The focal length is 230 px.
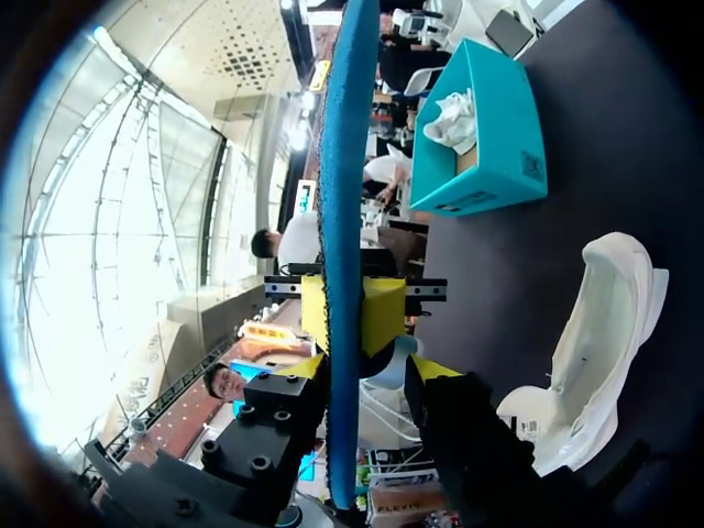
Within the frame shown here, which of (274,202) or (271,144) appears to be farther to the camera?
(274,202)

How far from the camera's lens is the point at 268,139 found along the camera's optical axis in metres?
4.877

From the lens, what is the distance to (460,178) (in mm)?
305

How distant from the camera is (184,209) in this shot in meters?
3.865

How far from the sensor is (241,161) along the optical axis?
4.821 m

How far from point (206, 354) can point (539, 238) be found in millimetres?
5974

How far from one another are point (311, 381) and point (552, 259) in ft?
1.145

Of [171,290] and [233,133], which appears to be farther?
[233,133]

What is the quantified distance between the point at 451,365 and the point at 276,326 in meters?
5.080

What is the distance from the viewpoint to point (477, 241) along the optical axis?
1.618ft

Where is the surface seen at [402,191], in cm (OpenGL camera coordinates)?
(33.4, 77.5, -217.6)

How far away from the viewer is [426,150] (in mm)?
591

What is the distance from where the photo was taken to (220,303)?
470.5 cm

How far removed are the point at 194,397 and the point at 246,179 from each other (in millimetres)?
5105

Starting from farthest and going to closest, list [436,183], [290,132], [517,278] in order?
[290,132] → [436,183] → [517,278]

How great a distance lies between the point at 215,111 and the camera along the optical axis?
381.4 centimetres

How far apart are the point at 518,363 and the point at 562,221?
0.771 ft

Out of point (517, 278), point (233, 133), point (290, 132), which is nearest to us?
point (517, 278)

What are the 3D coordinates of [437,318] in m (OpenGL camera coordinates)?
(0.215, -0.148, -0.688)

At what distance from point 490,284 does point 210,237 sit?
6.009 m

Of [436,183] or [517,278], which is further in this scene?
[436,183]

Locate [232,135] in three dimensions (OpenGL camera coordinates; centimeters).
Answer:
(-343.1, 341.8, -440.0)

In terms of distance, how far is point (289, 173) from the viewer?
593.4 centimetres
